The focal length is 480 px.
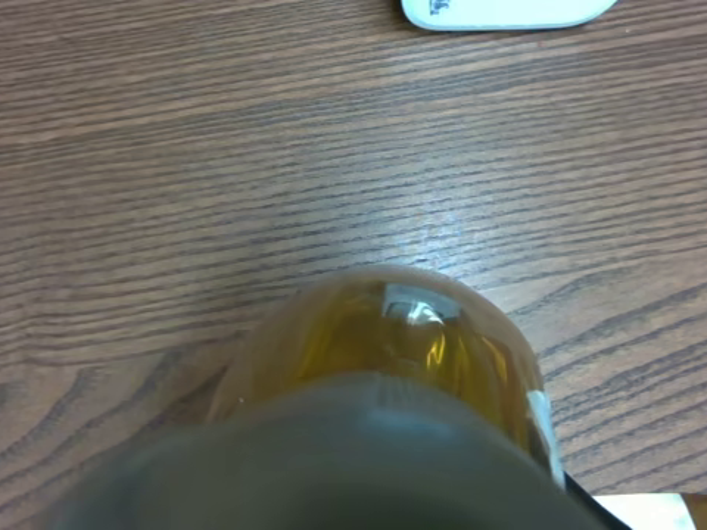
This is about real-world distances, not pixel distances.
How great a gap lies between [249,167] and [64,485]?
5.29 inches

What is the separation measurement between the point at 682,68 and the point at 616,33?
1.28 inches

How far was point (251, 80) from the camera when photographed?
0.644 ft

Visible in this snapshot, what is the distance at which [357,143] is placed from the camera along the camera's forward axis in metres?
0.193

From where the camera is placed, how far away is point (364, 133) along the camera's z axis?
194mm

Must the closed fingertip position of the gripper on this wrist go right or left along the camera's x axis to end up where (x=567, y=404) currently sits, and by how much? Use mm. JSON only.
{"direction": "right", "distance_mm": 80}

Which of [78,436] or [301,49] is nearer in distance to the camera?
[78,436]

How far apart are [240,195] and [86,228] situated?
6.0cm

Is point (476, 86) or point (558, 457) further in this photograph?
point (476, 86)

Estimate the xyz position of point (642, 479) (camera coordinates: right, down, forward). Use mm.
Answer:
(110, 82, 177)

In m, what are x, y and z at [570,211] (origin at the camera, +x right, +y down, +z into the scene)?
(0.088, -0.022, 0.191)

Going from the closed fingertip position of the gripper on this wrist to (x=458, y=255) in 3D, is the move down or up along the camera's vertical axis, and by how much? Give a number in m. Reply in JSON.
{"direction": "up", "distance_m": 0.038}

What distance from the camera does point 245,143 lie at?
0.631 ft

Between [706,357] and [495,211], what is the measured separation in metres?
0.102

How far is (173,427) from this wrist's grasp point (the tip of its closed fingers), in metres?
0.109

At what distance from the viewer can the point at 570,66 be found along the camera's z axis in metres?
0.200

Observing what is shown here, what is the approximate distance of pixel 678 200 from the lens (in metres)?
0.193

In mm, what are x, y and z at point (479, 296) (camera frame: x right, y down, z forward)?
(49, 12, 185)

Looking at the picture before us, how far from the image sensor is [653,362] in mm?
183

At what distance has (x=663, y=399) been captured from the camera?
18.1 centimetres

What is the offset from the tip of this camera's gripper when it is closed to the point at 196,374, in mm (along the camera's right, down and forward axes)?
(-60, 7, 84)

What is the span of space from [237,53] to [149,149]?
5.3 cm

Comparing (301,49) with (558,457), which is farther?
(301,49)

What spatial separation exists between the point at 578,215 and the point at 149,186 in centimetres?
17.1

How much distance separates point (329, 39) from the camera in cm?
20.0
